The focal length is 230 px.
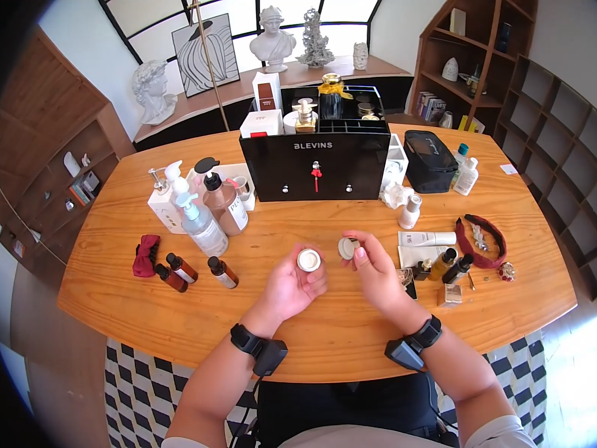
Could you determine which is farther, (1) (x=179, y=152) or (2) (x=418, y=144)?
(1) (x=179, y=152)

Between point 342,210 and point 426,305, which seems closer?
point 426,305

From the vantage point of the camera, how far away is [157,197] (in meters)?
0.47

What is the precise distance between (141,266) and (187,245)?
0.459 ft

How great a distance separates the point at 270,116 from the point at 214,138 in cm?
47.1

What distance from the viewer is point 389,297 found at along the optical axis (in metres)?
0.30

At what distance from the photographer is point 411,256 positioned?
1.402ft

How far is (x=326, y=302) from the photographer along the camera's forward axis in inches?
16.46

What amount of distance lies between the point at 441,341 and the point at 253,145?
0.69 meters

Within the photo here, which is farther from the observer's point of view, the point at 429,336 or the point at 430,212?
the point at 430,212

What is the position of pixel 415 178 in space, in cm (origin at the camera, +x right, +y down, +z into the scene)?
(30.4, -12.1, 54.0)

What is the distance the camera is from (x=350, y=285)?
1.419ft

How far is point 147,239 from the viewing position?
0.51 m

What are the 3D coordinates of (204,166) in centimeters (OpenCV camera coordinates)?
(-18.1, -10.8, 40.3)

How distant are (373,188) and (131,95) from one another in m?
1.92

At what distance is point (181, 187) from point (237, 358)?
0.34 meters

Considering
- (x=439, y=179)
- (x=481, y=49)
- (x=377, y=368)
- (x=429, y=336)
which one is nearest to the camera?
(x=429, y=336)

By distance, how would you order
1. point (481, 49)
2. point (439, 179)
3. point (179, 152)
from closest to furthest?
point (439, 179), point (179, 152), point (481, 49)

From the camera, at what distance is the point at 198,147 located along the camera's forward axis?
0.78m

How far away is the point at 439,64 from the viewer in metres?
1.56

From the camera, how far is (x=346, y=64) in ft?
6.25

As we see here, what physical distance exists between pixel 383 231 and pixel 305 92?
41.2 cm

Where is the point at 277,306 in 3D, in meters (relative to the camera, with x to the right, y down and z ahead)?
(-0.035, 0.129, 0.347)
